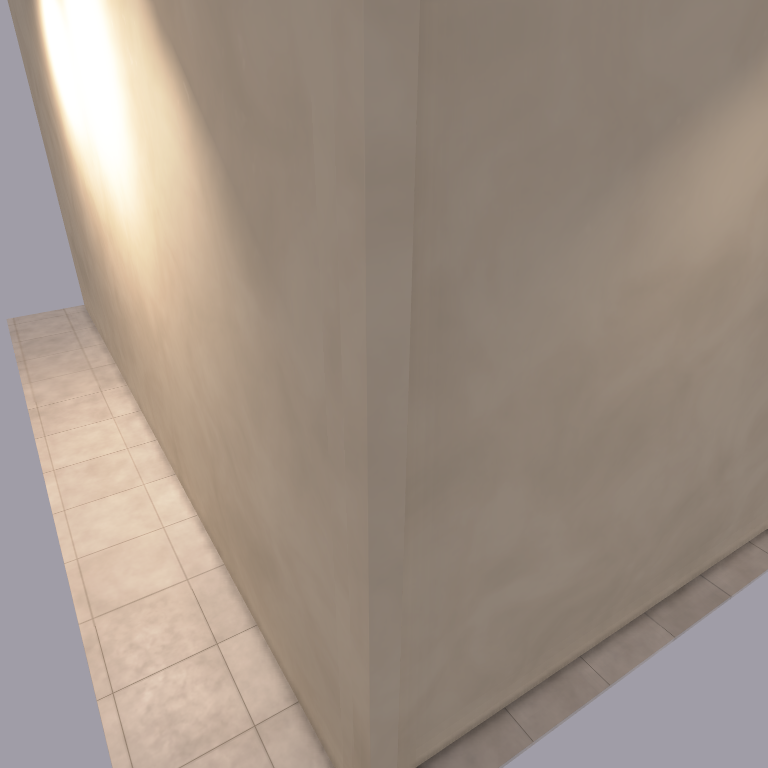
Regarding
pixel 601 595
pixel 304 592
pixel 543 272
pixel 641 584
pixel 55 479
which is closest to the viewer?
pixel 543 272

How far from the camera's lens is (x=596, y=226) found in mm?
1204

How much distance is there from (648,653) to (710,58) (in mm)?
1859

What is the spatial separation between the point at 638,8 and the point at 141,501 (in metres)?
2.640

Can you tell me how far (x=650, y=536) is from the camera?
200.3 cm

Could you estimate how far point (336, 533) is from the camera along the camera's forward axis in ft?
4.072

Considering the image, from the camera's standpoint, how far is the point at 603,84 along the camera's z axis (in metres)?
1.056

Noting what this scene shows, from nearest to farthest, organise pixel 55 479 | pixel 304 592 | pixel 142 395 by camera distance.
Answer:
1. pixel 304 592
2. pixel 55 479
3. pixel 142 395

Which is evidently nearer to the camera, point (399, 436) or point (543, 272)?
point (399, 436)

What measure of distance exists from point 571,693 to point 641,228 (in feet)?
4.986

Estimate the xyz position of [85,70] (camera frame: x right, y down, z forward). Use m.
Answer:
(-1.102, -1.158, 2.239)

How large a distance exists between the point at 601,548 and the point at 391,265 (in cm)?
134.1

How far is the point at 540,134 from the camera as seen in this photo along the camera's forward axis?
1.027 meters

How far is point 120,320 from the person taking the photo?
127.27 inches

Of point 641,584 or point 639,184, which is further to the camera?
point 641,584

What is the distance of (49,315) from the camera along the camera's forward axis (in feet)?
15.415

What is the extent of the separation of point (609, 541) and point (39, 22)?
133.62 inches

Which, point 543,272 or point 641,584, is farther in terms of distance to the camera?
point 641,584

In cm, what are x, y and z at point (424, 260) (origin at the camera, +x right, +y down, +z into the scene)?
(6.7, -20.5, 100.6)

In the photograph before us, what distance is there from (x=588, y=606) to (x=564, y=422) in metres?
0.858

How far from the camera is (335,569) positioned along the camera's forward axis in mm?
1305

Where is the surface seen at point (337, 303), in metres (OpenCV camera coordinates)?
(-0.074, -0.127, 0.960)

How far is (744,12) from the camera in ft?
3.856
